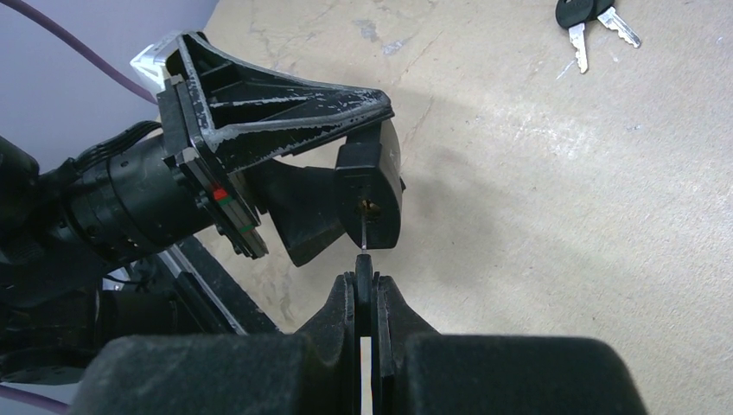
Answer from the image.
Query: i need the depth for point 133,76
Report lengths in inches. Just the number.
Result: 19
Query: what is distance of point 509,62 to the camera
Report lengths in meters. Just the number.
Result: 0.26
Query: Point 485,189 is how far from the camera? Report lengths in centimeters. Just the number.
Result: 24
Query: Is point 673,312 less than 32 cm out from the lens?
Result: Yes.
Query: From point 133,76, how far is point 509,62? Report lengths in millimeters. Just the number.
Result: 476
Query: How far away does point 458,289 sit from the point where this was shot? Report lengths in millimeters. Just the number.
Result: 235
